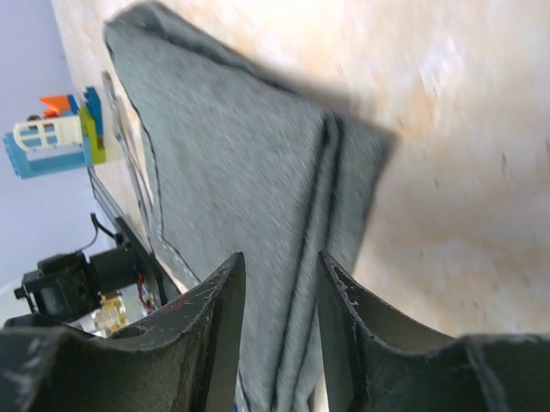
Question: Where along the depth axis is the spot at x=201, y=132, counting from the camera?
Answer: Its depth is about 0.235 m.

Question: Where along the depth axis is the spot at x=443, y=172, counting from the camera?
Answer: Its depth is about 0.118 m.

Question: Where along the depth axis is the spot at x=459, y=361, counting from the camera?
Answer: Its depth is about 0.034 m.

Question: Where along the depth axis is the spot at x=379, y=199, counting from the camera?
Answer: Its depth is about 0.144 m.

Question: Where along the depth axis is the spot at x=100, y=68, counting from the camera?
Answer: Its depth is about 0.461 m.

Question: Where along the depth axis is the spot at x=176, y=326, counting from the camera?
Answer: Its depth is about 0.077 m.

